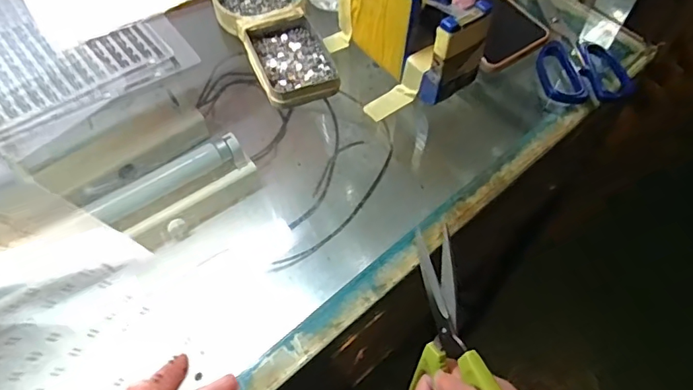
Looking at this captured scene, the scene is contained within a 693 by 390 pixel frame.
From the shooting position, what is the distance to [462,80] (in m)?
0.418

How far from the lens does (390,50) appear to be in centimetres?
43.0

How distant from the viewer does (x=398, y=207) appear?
1.885 ft

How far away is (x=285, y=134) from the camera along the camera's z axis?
24.96 inches

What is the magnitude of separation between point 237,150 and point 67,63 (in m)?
0.168

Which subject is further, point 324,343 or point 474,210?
point 474,210

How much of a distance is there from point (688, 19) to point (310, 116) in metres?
0.440

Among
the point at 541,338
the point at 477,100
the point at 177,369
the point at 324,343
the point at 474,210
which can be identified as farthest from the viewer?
the point at 541,338

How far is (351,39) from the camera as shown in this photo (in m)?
0.467

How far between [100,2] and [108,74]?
3.85 inches

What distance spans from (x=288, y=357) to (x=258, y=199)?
29.8 cm

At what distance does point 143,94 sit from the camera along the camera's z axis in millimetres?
666

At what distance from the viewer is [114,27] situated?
0.476m

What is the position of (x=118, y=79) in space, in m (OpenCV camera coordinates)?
(-0.190, -0.095, 0.437)

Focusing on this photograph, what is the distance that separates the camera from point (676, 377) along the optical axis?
1103 millimetres

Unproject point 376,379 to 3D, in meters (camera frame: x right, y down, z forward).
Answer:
(0.029, 0.173, 0.455)

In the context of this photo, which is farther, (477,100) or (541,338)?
(541,338)

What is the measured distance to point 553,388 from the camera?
3.528 ft

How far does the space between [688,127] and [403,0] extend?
973mm

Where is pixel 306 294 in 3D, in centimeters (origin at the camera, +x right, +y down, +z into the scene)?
(-4.0, 10.3, 50.8)

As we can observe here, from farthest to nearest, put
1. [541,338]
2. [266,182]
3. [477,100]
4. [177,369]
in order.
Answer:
[541,338] > [477,100] > [266,182] > [177,369]

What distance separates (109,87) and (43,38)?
95 mm

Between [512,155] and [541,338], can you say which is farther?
[541,338]
